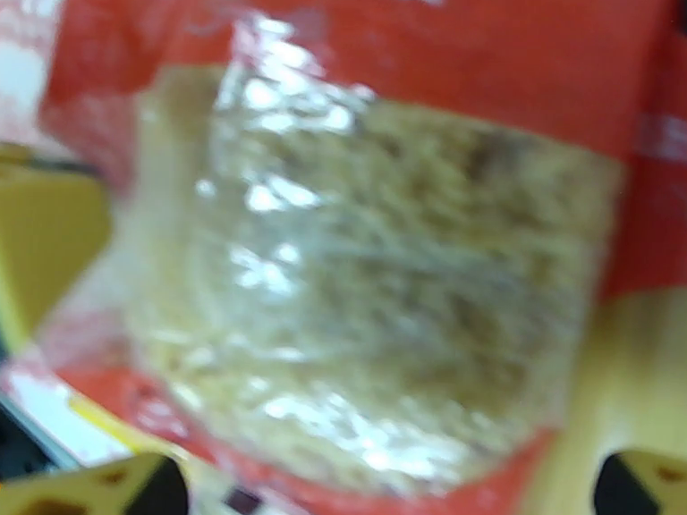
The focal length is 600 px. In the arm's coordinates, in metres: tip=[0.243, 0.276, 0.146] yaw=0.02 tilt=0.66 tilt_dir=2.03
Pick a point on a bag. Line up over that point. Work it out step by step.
Bag: at (392, 66)
Where the gripper would land: (513, 363)
Gap right in the image ≈ -0.012 m
Gap up in the image ≈ 0.084 m
Image right, in the arm's axes = (cos(yaw), sin(yaw)) = (cos(0.02), sin(0.02)) = (1.000, 0.020)
Image up, in the arm's axes = (-sin(yaw), cos(yaw)) = (-0.020, 1.000)
Move = gap right * image right + gap up * image up = -0.012 * (1.000, 0.020) + 0.084 * (-0.020, 1.000) = (-0.014, 0.084) m
Target = tip + move = (0.243, 0.276) + (-0.014, 0.084) = (0.229, 0.360) m
Distance to move = sqrt((-0.014)^2 + 0.084^2) = 0.085 m
Lined up before the move (within 0.02 m)? 0.085 >= 0.02, so no
